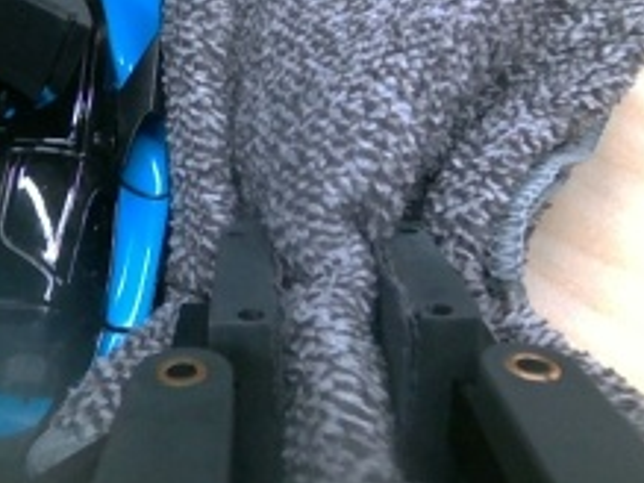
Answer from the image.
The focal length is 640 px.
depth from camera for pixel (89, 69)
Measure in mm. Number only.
109
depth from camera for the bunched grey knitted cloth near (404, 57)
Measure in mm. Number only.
85
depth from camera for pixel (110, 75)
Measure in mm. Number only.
110
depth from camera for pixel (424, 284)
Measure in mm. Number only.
75
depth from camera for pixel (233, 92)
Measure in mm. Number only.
94
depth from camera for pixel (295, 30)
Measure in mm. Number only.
90
